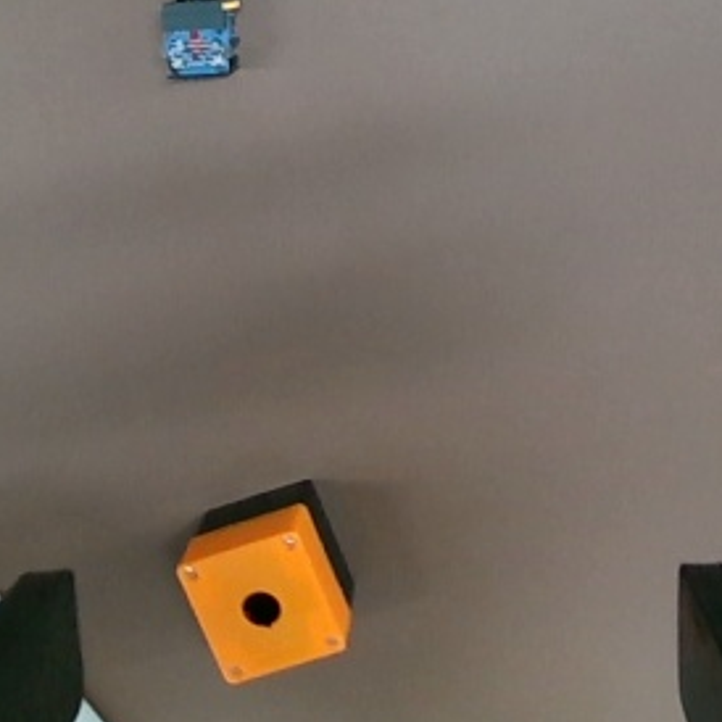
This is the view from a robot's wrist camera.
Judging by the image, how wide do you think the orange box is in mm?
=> approximately 87 millimeters
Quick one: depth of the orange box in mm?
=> approximately 565 millimeters
